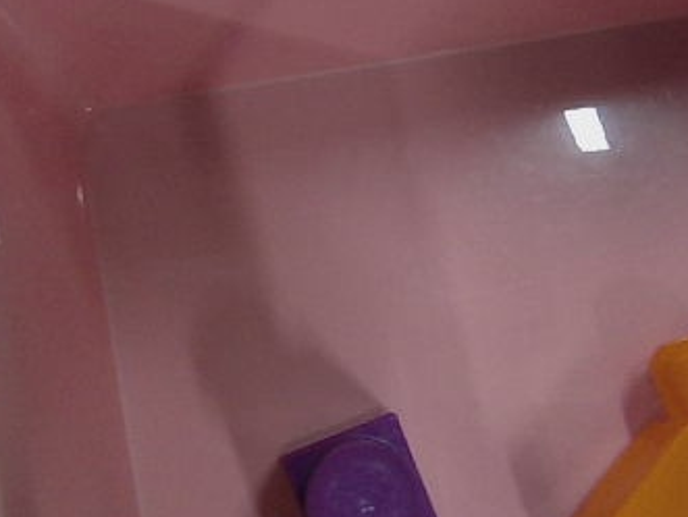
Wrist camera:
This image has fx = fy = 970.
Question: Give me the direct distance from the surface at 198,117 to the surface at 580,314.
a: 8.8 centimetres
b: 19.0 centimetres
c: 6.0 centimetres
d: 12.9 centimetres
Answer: d

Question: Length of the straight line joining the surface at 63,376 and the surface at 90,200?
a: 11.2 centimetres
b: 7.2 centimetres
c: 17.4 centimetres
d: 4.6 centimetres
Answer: b

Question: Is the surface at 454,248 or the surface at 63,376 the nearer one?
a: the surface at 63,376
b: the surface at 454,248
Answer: a

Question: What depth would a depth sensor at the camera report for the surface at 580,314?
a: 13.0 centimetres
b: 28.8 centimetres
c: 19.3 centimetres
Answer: b

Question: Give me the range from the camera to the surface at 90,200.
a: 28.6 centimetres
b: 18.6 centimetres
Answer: a

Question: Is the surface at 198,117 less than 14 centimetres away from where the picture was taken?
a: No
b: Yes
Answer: a

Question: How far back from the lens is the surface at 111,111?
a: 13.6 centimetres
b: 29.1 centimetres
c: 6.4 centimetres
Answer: b

